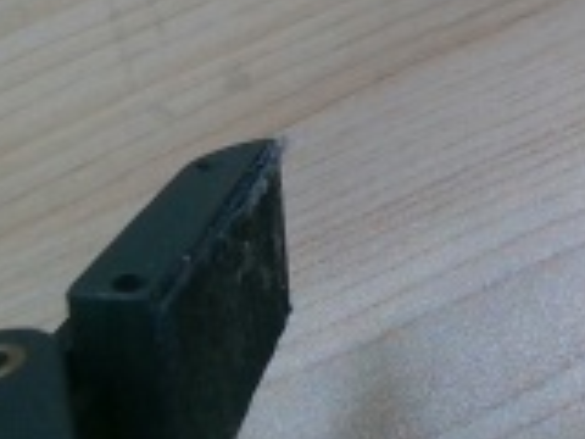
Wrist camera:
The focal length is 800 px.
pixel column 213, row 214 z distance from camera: 3 inches
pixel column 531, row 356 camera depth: 5 inches
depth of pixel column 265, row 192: 4 inches
